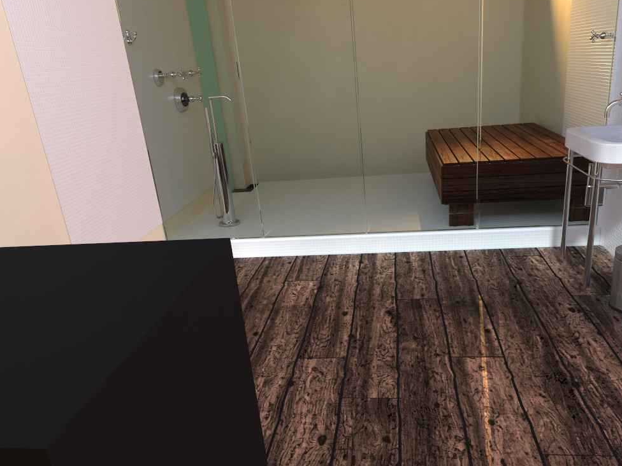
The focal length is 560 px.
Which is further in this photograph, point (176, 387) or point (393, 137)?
point (393, 137)

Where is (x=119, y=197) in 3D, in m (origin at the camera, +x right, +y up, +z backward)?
(-1.09, 0.20, -3.21)

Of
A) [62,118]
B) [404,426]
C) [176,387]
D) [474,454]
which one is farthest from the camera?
[62,118]

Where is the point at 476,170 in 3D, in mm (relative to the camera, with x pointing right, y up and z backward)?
(984, 372, -3391)

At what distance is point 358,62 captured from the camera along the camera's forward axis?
10.8 ft

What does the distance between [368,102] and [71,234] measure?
1.79 meters

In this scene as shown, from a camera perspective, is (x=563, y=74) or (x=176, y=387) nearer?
(x=176, y=387)

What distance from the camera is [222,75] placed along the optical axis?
341 centimetres

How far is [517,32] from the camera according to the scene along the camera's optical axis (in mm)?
3135

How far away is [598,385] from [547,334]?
41cm

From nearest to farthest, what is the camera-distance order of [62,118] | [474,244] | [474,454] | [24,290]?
[24,290] → [474,454] → [62,118] → [474,244]

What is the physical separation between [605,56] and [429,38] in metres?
0.94

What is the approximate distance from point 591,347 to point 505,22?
1816 mm

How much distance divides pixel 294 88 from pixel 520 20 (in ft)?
4.24

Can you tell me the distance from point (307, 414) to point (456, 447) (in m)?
0.53

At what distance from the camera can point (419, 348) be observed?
2.40 meters

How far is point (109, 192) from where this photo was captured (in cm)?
311

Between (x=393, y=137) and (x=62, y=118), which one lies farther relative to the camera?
(x=393, y=137)

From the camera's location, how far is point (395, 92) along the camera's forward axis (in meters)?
3.31

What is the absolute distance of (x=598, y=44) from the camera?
10.2 ft

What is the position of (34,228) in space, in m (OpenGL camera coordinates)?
(-1.20, 0.02, -2.44)

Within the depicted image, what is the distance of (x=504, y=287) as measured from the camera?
9.65ft

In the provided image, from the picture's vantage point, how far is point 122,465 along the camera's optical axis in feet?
2.86
